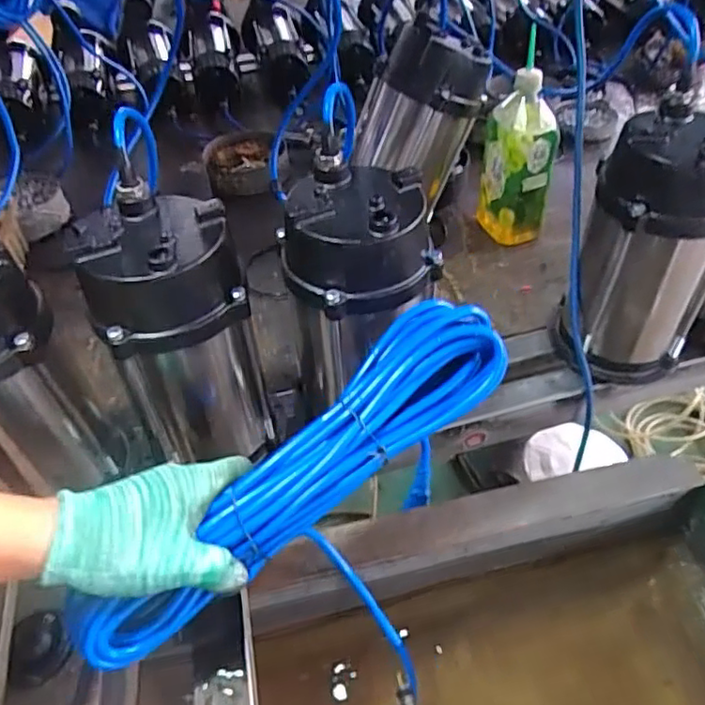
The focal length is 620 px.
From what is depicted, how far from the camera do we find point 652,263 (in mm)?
571

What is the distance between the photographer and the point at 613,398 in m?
0.676

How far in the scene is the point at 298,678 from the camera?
2.046 ft

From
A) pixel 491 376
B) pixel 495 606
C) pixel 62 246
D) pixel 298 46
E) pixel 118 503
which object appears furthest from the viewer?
pixel 298 46

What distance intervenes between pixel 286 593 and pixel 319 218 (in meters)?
0.323

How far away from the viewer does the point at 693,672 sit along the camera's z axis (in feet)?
1.985

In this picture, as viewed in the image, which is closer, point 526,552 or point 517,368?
point 526,552

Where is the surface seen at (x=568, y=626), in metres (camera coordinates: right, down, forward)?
(0.221, 0.279, 0.637)

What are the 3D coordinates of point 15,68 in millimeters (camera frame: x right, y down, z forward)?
(-658, -556, 1212)

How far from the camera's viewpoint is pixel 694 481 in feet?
1.886

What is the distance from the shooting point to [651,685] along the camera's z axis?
607mm

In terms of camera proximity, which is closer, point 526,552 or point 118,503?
point 118,503

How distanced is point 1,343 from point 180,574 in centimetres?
21.1

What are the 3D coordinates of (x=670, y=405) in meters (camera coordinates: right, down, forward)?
(0.760, 0.125, 1.468)

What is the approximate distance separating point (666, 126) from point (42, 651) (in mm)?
1368

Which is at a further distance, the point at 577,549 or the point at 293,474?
the point at 577,549

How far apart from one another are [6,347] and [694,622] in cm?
65.6

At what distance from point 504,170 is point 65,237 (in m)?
0.646

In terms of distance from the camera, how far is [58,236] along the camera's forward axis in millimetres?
931

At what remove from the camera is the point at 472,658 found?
24.77 inches

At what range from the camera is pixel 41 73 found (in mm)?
1230

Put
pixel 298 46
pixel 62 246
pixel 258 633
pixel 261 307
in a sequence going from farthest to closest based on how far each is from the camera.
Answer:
1. pixel 298 46
2. pixel 62 246
3. pixel 261 307
4. pixel 258 633

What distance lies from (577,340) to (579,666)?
0.328 metres
